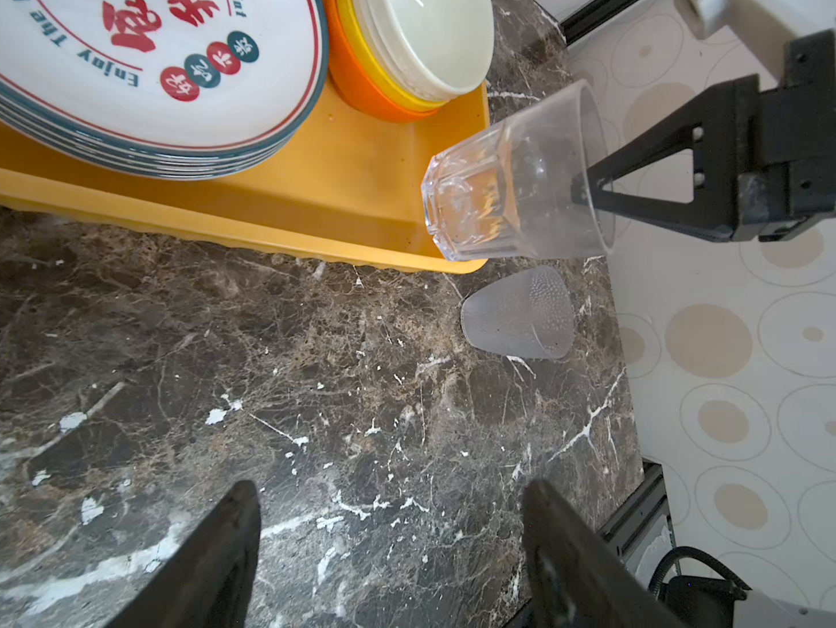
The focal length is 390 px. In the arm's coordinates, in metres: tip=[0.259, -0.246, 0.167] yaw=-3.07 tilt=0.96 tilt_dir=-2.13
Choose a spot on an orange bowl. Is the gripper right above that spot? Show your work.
Orange bowl: at (355, 86)
Going straight down, the gripper lands at: (199, 444)
Error right in the picture ≈ 0.064 m
Error up in the picture ≈ 0.216 m
Picture right, in the arm's axes = (cos(yaw), sin(yaw)) = (cos(-3.07), sin(-3.07)) = (-0.997, -0.072)
Picture up, in the arm's axes = (-sin(yaw), cos(yaw)) = (0.072, -0.997)
Move = error right · picture right + error up · picture up = 0.064 · (-0.997, -0.072) + 0.216 · (0.072, -0.997) = (-0.048, -0.220) m
New position = tip + move = (0.259, -0.246) + (-0.048, -0.220) = (0.211, -0.466) m
Distance to move = √((-0.048)² + (-0.220)²) = 0.225 m
Lined up (within 0.02 m)? 0.225 ≥ 0.02, so no
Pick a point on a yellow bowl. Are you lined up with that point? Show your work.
Yellow bowl: at (416, 105)
Going straight down, the gripper lands at: (199, 444)
Error right in the picture ≈ 0.100 m
Error up in the picture ≈ 0.207 m
Picture right, in the arm's axes = (cos(yaw), sin(yaw)) = (cos(-3.07), sin(-3.07)) = (-0.997, -0.072)
Picture up, in the arm's axes = (-sin(yaw), cos(yaw)) = (0.072, -0.997)
Move = error right · picture right + error up · picture up = 0.100 · (-0.997, -0.072) + 0.207 · (0.072, -0.997) = (-0.085, -0.214) m
New position = tip + move = (0.259, -0.246) + (-0.085, -0.214) = (0.174, -0.460) m
Distance to move = √((-0.085)² + (-0.214)²) = 0.230 m
Lined up (within 0.02 m)? 0.230 ≥ 0.02, so no
